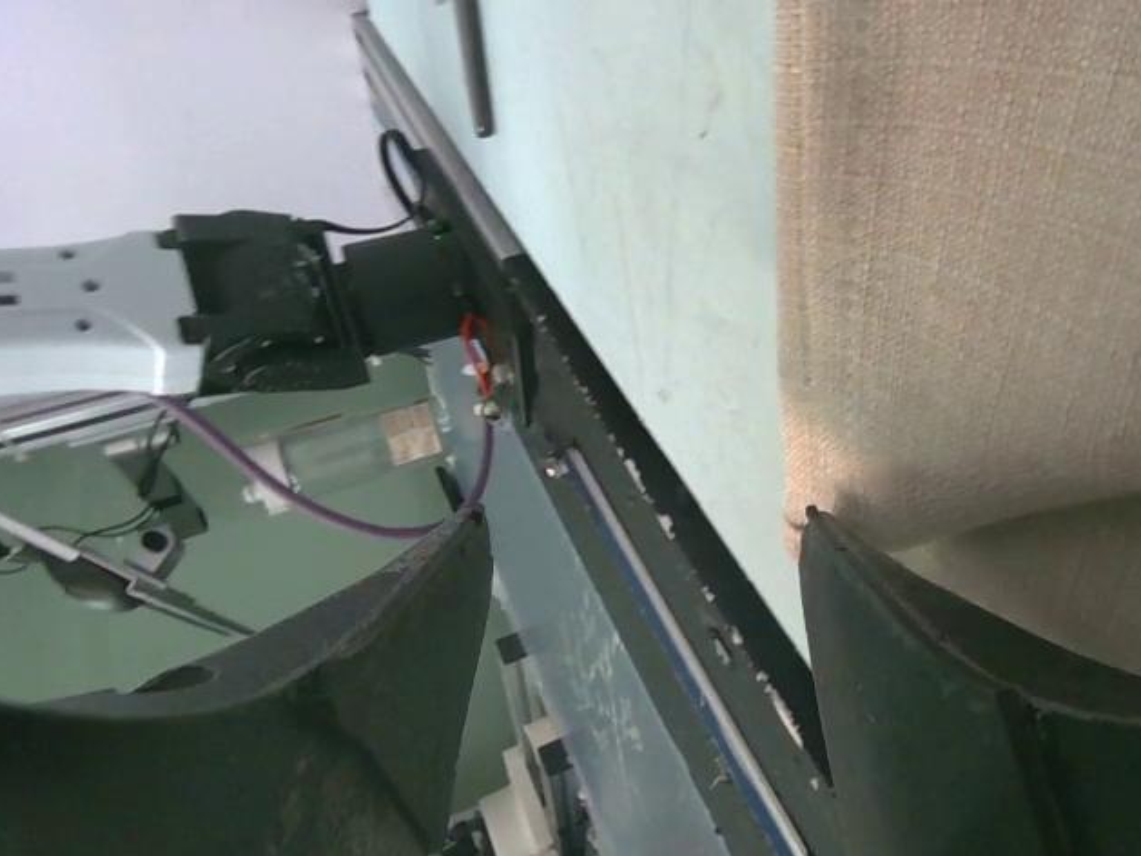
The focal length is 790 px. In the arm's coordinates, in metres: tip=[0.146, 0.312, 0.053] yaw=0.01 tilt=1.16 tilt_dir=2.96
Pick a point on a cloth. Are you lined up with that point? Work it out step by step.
Cloth: at (1096, 182)
Where the gripper would land if it went straight down: (791, 475)
Gap right in the picture ≈ 0.035 m
Gap up in the picture ≈ 0.075 m
Picture right, in the arm's axes = (cos(yaw), sin(yaw)) = (cos(0.01), sin(0.01)) = (1.000, 0.010)
Picture up, in the arm's axes = (-sin(yaw), cos(yaw)) = (-0.010, 1.000)
Move = gap right × picture right + gap up × picture up = 0.035 × (1.000, 0.010) + 0.075 × (-0.010, 1.000) = (0.034, 0.075) m
Goal = tip + move = (0.146, 0.312) + (0.034, 0.075) = (0.180, 0.387) m
Length of the move = √(0.034² + 0.075²) = 0.082 m
Lined up (within 0.02 m)? 0.082 ≥ 0.02, so no
